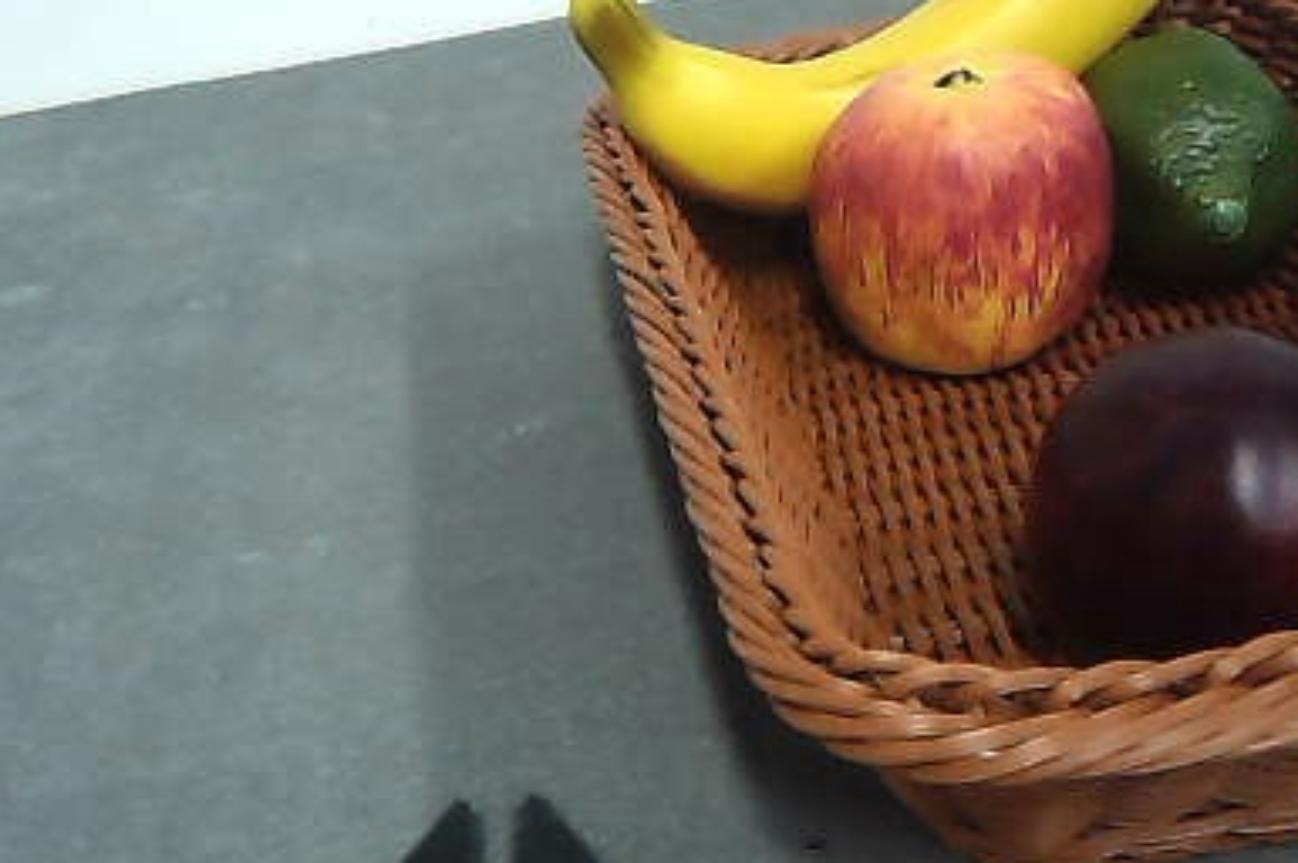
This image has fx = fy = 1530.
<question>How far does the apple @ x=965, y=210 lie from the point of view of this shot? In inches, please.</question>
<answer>13 in</answer>
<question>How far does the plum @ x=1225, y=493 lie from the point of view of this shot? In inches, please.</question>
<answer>10 in</answer>
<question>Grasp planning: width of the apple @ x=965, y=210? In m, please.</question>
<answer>0.07 m</answer>
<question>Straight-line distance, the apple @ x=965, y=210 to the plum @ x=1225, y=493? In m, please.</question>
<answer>0.12 m</answer>
